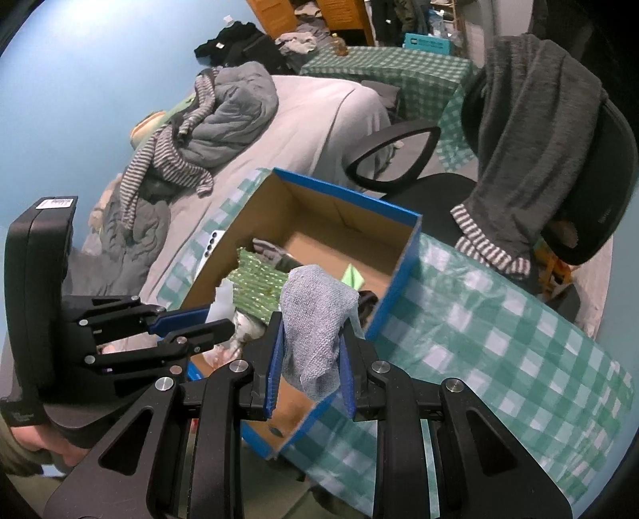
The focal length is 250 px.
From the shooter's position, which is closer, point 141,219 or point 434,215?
point 434,215

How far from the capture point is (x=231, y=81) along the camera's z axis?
0.980 m

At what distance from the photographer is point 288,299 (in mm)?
118

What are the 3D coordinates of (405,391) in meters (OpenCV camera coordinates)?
(0.030, 0.041, 0.064)

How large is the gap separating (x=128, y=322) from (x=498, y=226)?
69.0cm

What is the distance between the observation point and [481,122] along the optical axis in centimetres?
40.3

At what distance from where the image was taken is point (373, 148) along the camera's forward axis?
1.731 feet

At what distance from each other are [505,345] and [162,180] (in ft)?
4.350

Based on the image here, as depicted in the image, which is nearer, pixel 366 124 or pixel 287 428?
pixel 287 428

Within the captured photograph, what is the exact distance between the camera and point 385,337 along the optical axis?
0.307 metres

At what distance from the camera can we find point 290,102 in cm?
106.2

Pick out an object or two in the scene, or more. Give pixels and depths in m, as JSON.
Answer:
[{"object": "grey knit cloth", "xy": [315, 319], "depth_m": 0.110}]

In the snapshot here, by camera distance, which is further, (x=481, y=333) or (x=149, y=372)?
(x=481, y=333)

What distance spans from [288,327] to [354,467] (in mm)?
293

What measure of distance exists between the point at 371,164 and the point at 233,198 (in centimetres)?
88.2

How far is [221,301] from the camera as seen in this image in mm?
178

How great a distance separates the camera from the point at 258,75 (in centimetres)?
104.1

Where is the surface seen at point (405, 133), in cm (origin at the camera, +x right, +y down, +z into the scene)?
(23.6, -30.8, 51.6)
